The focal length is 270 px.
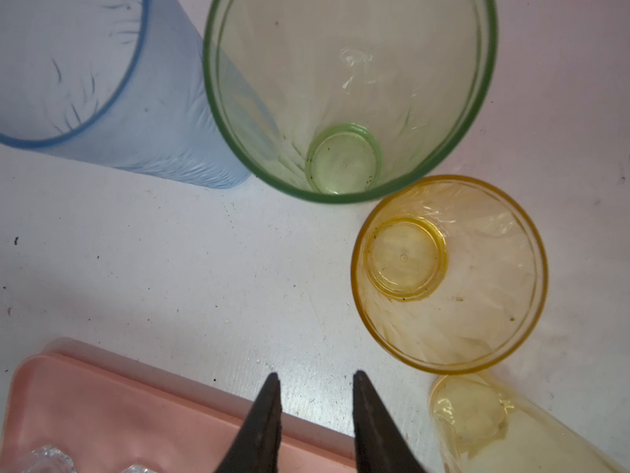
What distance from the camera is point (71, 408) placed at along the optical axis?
9.52 inches

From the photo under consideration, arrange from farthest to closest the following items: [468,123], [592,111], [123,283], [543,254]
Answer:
1. [123,283]
2. [592,111]
3. [543,254]
4. [468,123]

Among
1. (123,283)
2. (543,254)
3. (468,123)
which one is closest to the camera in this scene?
(468,123)

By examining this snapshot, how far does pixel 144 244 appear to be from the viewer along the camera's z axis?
23.4 cm

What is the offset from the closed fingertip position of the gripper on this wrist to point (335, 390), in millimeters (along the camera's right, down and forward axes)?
(18, 67, 122)

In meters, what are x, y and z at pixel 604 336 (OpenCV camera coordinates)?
(0.208, 0.067, 0.193)

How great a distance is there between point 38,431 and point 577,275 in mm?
478

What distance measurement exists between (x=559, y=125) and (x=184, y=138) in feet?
0.827

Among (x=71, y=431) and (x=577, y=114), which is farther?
(x=71, y=431)

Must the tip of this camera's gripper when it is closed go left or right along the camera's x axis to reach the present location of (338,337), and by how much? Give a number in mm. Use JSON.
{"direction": "right", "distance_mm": 21}

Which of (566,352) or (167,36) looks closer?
(167,36)

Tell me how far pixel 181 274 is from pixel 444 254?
0.715ft

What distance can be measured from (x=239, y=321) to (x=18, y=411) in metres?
0.231

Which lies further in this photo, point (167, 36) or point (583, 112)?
point (583, 112)

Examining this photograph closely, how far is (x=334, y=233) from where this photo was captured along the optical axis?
0.704 ft

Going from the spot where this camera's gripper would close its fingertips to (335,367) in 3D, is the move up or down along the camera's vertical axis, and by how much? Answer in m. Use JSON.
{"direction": "down", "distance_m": 0.050}

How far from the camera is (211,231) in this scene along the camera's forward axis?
0.744 ft

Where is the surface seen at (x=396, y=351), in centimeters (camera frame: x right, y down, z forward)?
(3.8, 5.0, 12.4)

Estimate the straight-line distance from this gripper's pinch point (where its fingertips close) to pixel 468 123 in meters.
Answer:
0.093

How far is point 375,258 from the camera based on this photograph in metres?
0.210

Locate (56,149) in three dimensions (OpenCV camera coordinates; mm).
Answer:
(-87, -27, 88)

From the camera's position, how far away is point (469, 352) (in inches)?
5.02

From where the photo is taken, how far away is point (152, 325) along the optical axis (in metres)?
0.234

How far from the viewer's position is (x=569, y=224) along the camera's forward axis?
0.640 ft

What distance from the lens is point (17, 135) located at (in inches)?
3.61

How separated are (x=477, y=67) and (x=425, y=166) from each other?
29 mm

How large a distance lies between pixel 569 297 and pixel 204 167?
0.875ft
